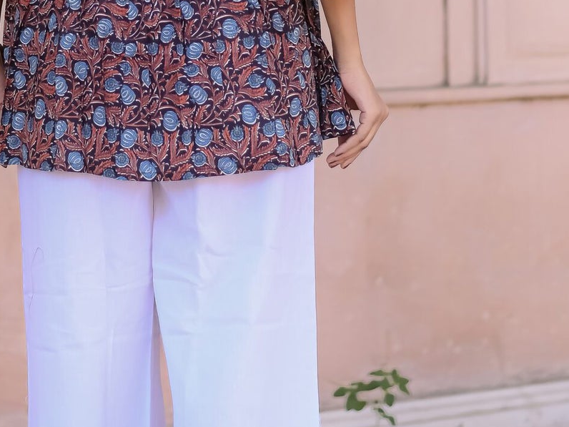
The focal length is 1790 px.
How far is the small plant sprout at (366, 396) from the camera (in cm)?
423.4
